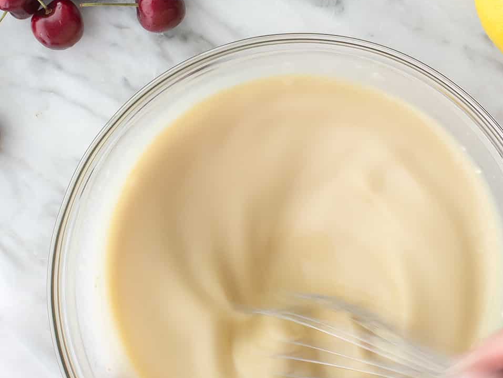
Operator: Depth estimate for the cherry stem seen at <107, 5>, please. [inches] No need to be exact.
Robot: 20
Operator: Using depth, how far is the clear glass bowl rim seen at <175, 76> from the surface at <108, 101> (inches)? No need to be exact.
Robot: 2
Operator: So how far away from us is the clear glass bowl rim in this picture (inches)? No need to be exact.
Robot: 19
